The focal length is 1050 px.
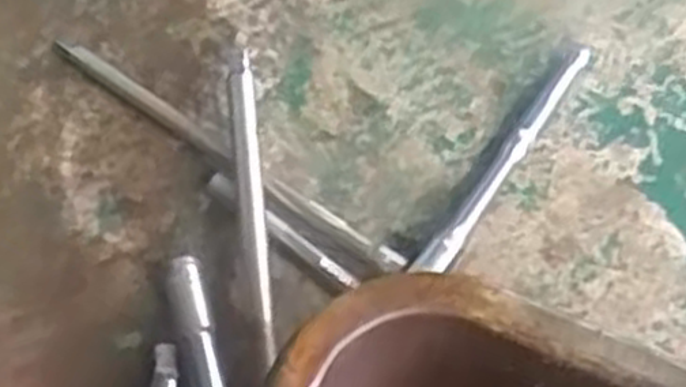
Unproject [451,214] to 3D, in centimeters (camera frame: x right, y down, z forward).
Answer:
(5.8, 1.1, 56.4)

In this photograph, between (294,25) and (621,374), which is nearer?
(621,374)

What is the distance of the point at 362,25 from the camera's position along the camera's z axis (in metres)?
0.63

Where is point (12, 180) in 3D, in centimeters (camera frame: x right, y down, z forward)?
(-18.5, -0.7, 58.7)

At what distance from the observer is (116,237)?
569mm

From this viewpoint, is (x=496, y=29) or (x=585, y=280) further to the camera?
(x=496, y=29)

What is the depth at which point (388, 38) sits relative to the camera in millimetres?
626

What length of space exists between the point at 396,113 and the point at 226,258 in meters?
0.13

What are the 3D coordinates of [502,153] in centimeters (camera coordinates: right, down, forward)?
(8.7, -2.2, 56.9)

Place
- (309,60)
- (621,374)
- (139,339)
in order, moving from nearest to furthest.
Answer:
(621,374)
(139,339)
(309,60)

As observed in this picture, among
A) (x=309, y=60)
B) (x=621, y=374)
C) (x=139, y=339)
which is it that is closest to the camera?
(x=621, y=374)

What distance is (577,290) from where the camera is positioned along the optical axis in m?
0.56

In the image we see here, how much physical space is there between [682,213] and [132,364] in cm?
30.8

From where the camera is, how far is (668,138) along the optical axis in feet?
1.98

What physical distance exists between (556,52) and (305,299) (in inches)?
8.36

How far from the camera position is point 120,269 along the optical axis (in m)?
0.56

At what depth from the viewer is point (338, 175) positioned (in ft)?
1.92

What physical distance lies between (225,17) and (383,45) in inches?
3.84

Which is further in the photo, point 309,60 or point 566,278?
point 309,60

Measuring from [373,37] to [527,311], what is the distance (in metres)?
0.24

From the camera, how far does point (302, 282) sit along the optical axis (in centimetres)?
54.9

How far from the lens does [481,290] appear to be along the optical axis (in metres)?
0.44

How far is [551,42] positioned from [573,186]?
0.10 metres
